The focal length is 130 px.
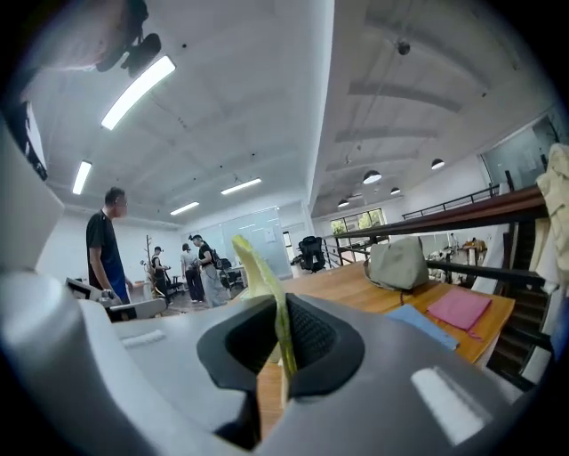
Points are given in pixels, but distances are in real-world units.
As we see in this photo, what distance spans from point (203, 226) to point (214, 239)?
80.4 centimetres

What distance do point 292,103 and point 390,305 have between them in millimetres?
3498

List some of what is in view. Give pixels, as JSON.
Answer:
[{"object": "yellow cloth", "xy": [259, 266]}]

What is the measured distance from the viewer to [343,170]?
200.30 inches

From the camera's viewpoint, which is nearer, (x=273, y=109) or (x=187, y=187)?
(x=273, y=109)

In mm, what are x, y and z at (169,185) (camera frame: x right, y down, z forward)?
(-3873, -1433, 3667)

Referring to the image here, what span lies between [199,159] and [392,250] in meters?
4.416

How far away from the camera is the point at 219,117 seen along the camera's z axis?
221.0cm

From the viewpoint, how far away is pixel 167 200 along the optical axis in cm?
431.5

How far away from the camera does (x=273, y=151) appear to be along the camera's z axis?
3708mm

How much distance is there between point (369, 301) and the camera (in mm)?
424

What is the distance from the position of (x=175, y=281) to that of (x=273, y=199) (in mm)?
4967

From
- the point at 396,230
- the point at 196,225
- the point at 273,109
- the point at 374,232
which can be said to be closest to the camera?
the point at 396,230

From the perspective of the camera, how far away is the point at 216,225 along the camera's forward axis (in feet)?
16.092

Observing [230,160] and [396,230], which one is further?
[230,160]

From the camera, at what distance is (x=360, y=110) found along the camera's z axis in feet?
8.120

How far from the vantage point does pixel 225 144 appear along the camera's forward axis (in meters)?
3.030

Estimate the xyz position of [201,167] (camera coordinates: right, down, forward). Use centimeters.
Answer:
(-248.8, -182.0, 352.8)
